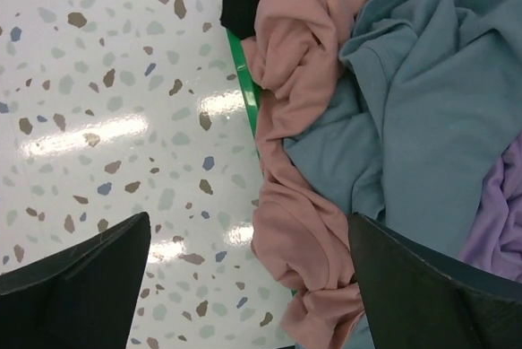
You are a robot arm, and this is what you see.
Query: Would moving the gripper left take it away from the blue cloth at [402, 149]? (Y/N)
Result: Y
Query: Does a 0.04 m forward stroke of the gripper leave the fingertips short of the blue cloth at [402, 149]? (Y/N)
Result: Y
